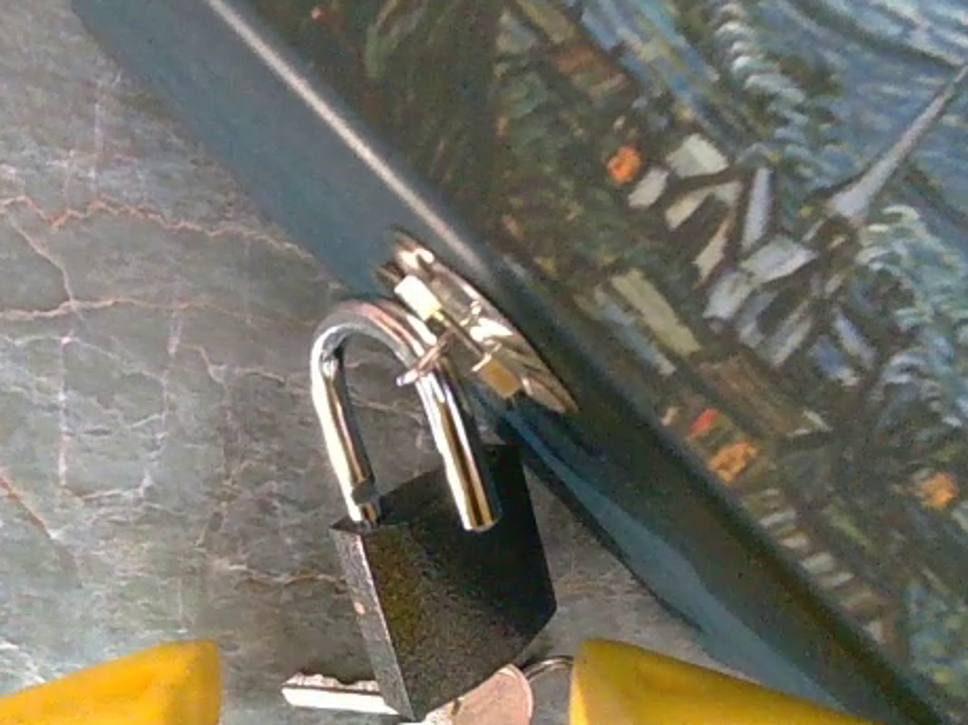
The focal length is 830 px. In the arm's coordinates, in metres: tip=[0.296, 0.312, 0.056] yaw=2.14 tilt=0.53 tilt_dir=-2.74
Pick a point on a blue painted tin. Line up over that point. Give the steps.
Blue painted tin: pixel (726, 148)
Where the gripper would land: (392, 659)
Offset right in the picture ≈ 0.023 m
Offset up in the picture ≈ 0.051 m
Picture right, in the arm's axes = (cos(yaw), sin(yaw)) = (cos(2.14), sin(2.14)) = (-0.539, 0.842)
Picture up, in the arm's axes = (-sin(yaw), cos(yaw)) = (-0.842, -0.539)
Move = offset right * picture right + offset up * picture up = 0.023 * (-0.539, 0.842) + 0.051 * (-0.842, -0.539) = (-0.055, -0.008) m
Goal = tip + move = (0.296, 0.312) + (-0.055, -0.008) = (0.241, 0.304) m
Distance to move = sqrt((-0.055)^2 + (-0.008)^2) = 0.056 m
Lined up already (within 0.02 m)? 0.056 >= 0.02, so no
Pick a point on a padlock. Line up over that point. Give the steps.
Padlock: pixel (441, 591)
Where the gripper would land: (392, 659)
Offset right in the picture ≈ 0.007 m
Offset up in the picture ≈ 0.009 m
Picture right, in the arm's axes = (cos(yaw), sin(yaw)) = (cos(2.14), sin(2.14)) = (-0.539, 0.842)
Picture up, in the arm's axes = (-sin(yaw), cos(yaw)) = (-0.842, -0.539)
Move = offset right * picture right + offset up * picture up = 0.007 * (-0.539, 0.842) + 0.009 * (-0.842, -0.539) = (-0.011, 0.001) m
Goal = tip + move = (0.296, 0.312) + (-0.011, 0.001) = (0.285, 0.313) m
Distance to move = sqrt((-0.011)^2 + 0.001^2) = 0.011 m
Lined up already (within 0.02 m)? 0.011 < 0.02, so yes
